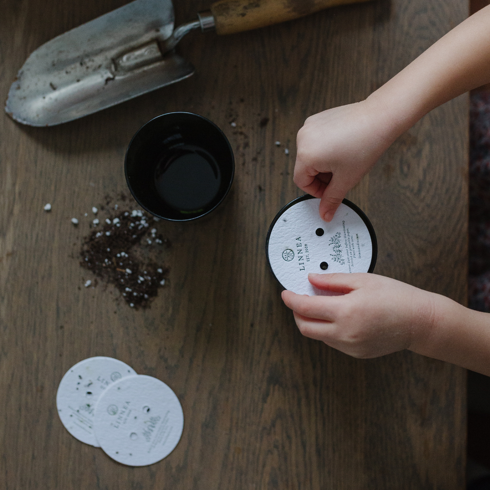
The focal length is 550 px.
**Question:** What's the camera depth reading for the seed paper coaster at (318, 244) (centimetres)?
**Answer:** about 44.3 centimetres

**Question:** If I'm looking through this camera, how far away is the black pot rim at (174, 114) (centimetres)?
**Answer:** about 45.3 centimetres

**Question:** What depth would a depth sensor at the camera report for the stack of paper coaster at (120, 410) (centimetres)?
**Answer:** about 49.1 centimetres

